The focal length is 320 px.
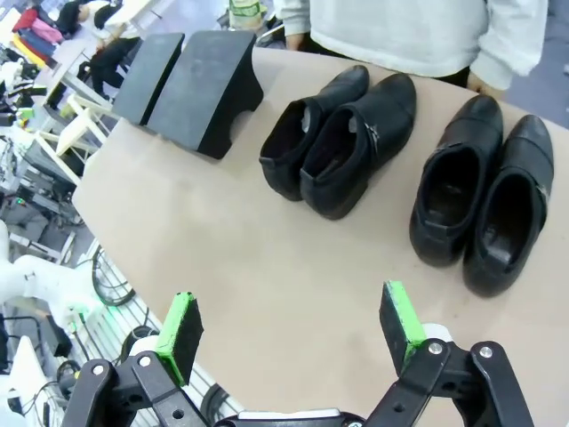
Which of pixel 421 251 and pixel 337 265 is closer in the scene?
pixel 421 251

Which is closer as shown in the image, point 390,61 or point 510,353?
point 510,353

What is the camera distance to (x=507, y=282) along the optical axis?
0.281m

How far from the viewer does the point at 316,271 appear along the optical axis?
1.574ft

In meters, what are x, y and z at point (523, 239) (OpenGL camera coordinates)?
(0.263, -0.020, -0.273)

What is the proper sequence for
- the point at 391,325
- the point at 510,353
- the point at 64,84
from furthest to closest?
the point at 64,84 > the point at 510,353 > the point at 391,325

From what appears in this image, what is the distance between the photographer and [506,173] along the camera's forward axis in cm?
27.3

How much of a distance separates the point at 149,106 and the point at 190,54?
143mm

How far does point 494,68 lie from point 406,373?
537 millimetres

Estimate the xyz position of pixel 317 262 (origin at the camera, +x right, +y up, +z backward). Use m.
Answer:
(0.063, -0.063, -0.485)

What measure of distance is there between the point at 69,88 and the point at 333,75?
3305 mm

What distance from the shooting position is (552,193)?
0.322 meters

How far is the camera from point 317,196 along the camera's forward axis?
41.2 cm

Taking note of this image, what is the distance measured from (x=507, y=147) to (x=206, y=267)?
506 mm

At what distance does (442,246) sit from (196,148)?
16.07 inches

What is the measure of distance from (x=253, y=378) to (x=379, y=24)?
60.6 cm

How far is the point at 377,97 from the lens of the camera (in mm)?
430

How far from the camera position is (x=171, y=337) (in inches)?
3.95

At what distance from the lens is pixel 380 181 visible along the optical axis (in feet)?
1.585

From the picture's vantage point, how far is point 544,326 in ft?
0.888

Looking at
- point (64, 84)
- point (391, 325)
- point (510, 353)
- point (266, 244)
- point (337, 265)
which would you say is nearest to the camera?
point (391, 325)

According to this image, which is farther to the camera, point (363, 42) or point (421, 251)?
point (363, 42)

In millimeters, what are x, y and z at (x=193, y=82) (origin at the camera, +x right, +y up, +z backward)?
(-156, 262, -561)
